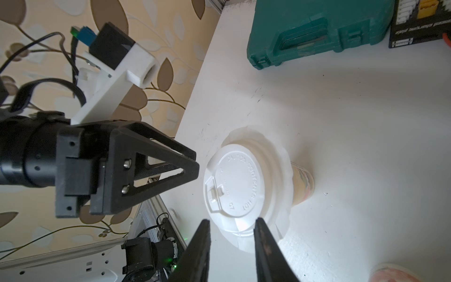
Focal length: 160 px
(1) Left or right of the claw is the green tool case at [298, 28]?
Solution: For alignment with the green tool case, the direction of travel is right.
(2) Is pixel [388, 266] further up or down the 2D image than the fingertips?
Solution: Pixel [388, 266] is further down in the 2D image.
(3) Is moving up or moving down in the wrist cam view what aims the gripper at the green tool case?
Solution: Pointing the TCP at the green tool case means moving it in the image up.
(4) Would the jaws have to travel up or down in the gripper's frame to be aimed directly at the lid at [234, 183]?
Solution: In gripper coordinates, the vertical direction toward the lid at [234, 183] is down.
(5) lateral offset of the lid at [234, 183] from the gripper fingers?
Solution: With respect to the gripper tips, the lateral displacement of the lid at [234, 183] is 0.004 meters to the right.
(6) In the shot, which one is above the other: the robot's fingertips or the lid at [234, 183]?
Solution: The lid at [234, 183] appears above the robot's fingertips in the shot.
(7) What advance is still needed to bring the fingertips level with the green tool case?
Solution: Along where the gripper points, the separation between its tips and the green tool case is 0.299 meters.
